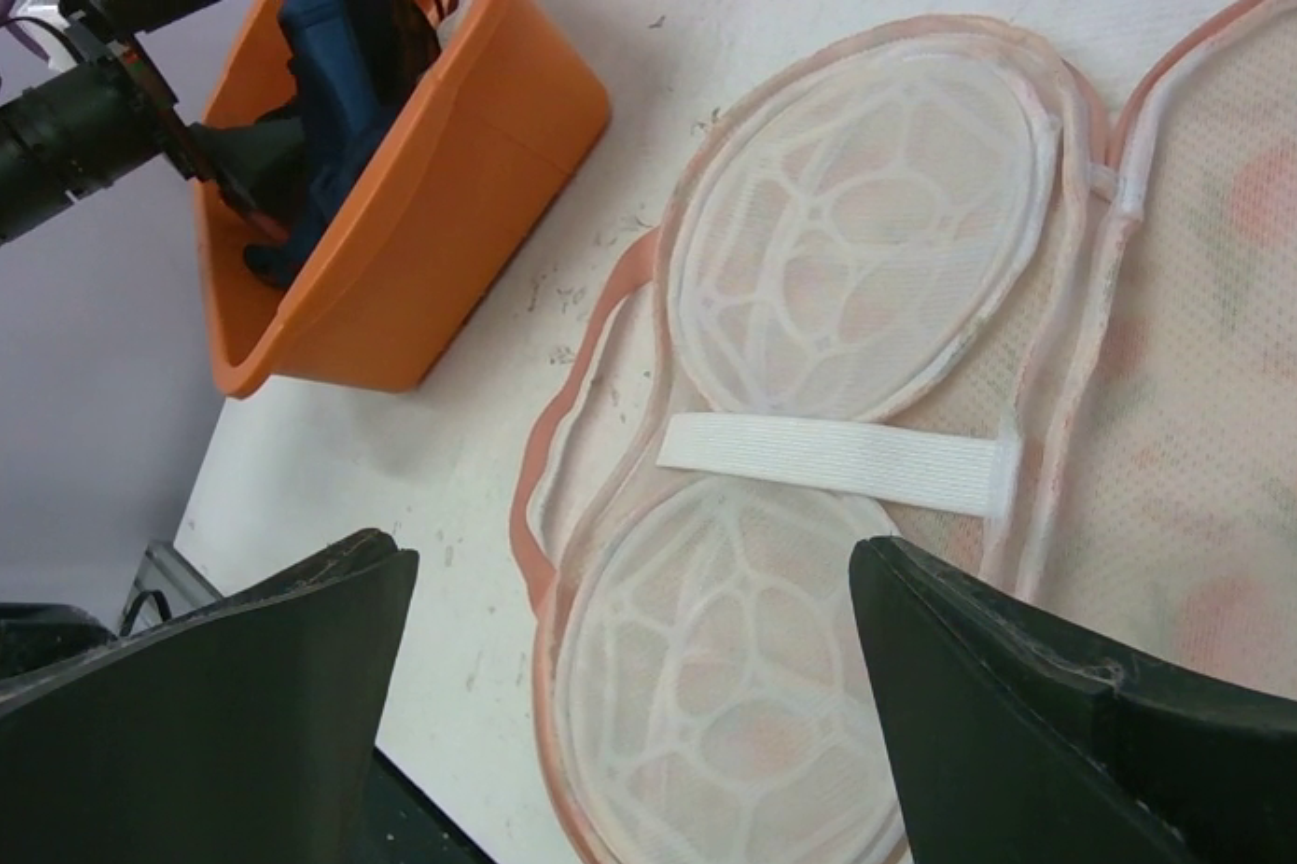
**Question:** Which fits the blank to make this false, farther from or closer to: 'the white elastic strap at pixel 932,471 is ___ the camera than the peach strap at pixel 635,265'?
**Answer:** Farther from

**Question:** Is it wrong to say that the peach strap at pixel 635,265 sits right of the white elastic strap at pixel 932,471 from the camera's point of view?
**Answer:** Yes

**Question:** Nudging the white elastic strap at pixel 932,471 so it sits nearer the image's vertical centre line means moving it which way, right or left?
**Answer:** Left

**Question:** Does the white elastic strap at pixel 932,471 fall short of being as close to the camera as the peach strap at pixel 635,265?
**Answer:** No

